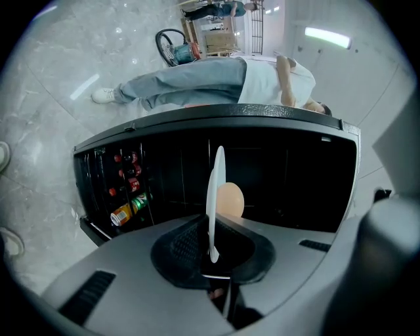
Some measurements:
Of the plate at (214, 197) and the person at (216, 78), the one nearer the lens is the plate.
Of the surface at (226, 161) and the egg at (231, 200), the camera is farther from the surface at (226, 161).
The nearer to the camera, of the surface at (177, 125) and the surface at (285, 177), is the surface at (177, 125).
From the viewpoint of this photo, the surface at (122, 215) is 28.5 cm away.
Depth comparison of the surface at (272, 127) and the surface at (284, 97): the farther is the surface at (284, 97).
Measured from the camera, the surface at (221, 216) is 9.6 cm away.
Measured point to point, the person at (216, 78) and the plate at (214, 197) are 55.5 cm apart.
